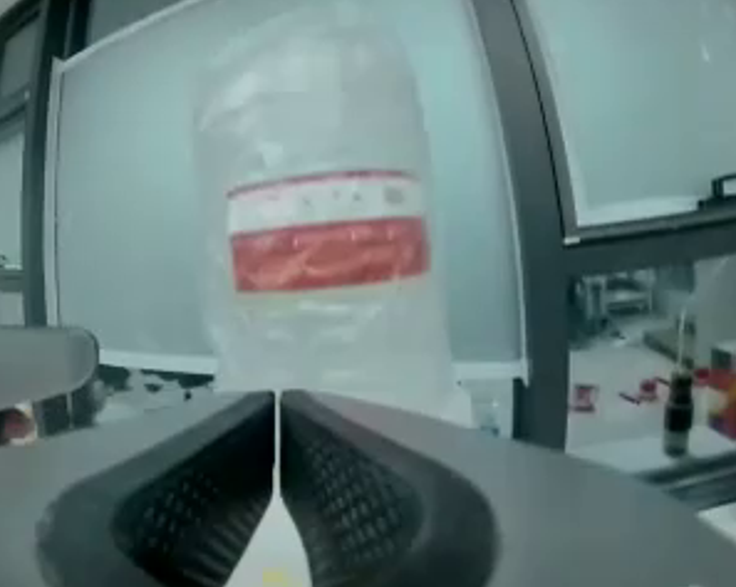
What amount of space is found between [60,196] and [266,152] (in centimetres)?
136.1

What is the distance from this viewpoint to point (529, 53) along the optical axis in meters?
0.706

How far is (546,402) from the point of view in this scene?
0.804 m

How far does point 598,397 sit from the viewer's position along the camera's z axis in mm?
999

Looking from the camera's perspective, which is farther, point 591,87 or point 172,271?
point 172,271

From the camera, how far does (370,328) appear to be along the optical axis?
12.76 inches

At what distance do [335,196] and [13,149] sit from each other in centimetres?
185.4

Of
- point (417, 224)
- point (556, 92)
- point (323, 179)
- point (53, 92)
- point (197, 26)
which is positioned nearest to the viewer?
point (323, 179)

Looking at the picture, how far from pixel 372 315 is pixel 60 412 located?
1567mm

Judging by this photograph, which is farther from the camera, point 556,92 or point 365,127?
point 556,92

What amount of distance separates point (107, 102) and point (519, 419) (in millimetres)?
1594

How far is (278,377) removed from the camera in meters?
0.333

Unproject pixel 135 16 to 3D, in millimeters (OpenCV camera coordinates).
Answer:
(-874, -1074, 1007)

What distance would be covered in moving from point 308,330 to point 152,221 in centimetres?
95.5

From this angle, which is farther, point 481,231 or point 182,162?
point 182,162

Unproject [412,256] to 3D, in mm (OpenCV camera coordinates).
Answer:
(40, -32, 338)

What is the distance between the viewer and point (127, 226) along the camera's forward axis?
1.035 metres

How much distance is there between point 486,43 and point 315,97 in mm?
645

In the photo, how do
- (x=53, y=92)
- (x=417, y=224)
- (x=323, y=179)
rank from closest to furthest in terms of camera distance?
1. (x=323, y=179)
2. (x=417, y=224)
3. (x=53, y=92)

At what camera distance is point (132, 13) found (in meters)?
1.007

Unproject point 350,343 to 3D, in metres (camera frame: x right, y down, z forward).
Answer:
(-0.014, 0.042, 0.323)

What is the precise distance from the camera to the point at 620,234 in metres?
0.743

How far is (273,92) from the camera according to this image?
0.290m
